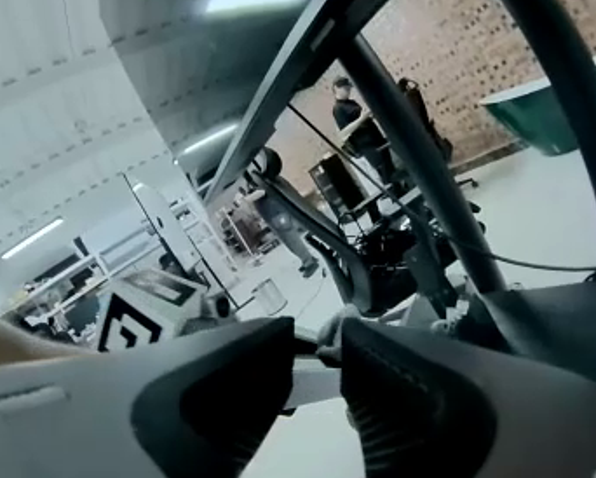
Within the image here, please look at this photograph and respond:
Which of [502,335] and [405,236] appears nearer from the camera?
[502,335]

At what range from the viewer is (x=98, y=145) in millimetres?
2925

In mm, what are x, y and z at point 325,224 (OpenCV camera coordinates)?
(87, -47, 850)

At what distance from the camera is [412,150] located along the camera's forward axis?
307 mm

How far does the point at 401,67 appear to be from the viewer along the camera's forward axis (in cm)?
239.6

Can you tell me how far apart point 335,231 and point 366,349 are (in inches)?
30.94

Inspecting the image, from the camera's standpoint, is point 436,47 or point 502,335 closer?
point 502,335

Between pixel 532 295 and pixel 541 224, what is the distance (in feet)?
4.732

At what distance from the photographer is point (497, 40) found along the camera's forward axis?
5.200ft

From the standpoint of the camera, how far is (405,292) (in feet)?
2.799

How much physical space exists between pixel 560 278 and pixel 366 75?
4.180 feet

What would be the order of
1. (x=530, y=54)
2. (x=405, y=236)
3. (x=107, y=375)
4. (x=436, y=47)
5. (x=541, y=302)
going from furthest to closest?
(x=436, y=47) → (x=530, y=54) → (x=405, y=236) → (x=541, y=302) → (x=107, y=375)

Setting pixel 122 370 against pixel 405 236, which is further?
pixel 405 236

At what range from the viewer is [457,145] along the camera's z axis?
2.495 meters

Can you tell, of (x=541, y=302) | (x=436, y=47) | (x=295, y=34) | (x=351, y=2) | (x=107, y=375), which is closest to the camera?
(x=107, y=375)

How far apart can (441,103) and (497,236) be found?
175.4 cm

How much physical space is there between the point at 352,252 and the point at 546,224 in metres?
1.281

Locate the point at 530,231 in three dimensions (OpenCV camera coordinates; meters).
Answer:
(1.350, 0.010, 1.216)

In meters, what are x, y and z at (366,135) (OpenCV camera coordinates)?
(0.725, -1.083, 2.554)

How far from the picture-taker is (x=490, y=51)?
168.8 centimetres

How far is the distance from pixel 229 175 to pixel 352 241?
70.1 centimetres

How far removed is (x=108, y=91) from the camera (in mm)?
2184

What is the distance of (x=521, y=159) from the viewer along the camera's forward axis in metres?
1.893
